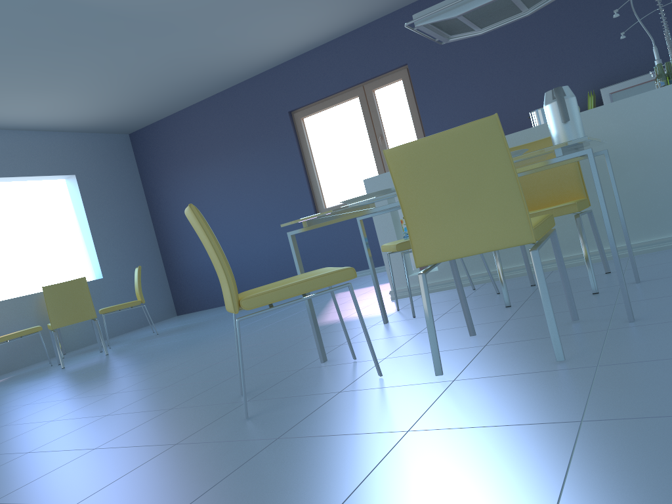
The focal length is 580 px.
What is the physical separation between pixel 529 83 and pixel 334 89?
78.9 inches

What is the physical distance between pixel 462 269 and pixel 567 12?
290cm

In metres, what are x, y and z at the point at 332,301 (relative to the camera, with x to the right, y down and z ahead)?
(-0.03, 0.39, 4.61)

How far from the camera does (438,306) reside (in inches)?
120

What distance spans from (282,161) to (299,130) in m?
0.40

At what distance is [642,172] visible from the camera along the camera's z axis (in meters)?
2.98

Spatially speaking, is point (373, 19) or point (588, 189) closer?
point (588, 189)

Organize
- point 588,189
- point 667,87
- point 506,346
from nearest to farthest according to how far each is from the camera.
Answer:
point 506,346, point 667,87, point 588,189

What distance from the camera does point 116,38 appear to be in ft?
15.5

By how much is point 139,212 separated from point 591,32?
5602 mm

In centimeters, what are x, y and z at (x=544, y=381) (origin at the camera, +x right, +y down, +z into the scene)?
(53, 33, 147)

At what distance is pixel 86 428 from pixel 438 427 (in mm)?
1573

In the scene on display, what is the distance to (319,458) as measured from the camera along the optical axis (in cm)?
134

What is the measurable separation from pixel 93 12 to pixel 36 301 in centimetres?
331

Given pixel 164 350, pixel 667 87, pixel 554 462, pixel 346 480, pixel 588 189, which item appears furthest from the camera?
pixel 164 350

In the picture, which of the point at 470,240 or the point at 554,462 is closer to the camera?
the point at 554,462

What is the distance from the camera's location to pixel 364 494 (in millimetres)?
1100

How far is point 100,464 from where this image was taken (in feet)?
5.73

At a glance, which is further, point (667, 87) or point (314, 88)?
point (314, 88)

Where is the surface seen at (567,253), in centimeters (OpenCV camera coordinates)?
(128, 1, 321)

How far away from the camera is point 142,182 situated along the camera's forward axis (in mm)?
7735

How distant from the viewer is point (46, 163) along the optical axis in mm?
6607

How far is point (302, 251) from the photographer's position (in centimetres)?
668
